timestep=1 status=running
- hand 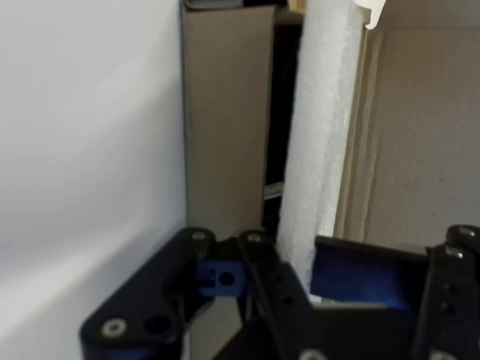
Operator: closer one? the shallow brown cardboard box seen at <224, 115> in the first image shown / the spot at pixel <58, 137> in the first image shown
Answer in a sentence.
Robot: Of the shallow brown cardboard box seen at <224, 115> in the first image shown and the spot at pixel <58, 137> in the first image shown, the shallower in depth is the spot at pixel <58, 137> in the first image shown.
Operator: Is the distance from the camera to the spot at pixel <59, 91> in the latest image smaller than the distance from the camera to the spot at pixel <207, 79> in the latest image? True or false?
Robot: True
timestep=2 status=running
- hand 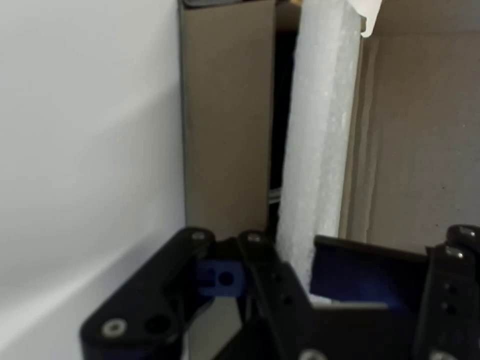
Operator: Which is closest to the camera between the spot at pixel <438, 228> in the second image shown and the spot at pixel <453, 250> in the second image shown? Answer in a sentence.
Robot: Weighing the spot at pixel <438, 228> in the second image shown against the spot at pixel <453, 250> in the second image shown for camera distance, the nearer is the spot at pixel <453, 250> in the second image shown.
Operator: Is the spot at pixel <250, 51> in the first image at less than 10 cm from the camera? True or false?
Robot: False
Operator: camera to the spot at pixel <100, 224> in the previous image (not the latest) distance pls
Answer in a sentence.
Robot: The estimated depth of the spot at pixel <100, 224> in the previous image (not the latest) from the camera is 12.7 cm.
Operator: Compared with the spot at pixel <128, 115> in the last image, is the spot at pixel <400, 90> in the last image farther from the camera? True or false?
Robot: True
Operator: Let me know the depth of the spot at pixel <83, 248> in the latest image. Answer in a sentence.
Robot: The spot at pixel <83, 248> in the latest image has a depth from the camera of 11.9 cm.
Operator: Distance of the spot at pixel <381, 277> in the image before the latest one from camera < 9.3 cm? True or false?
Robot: False
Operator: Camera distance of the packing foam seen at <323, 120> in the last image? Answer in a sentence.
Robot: The range from the camera to the packing foam seen at <323, 120> in the last image is 11.9 cm.
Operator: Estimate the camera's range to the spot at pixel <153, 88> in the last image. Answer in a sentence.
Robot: The distance from the camera to the spot at pixel <153, 88> in the last image is 13.6 cm.
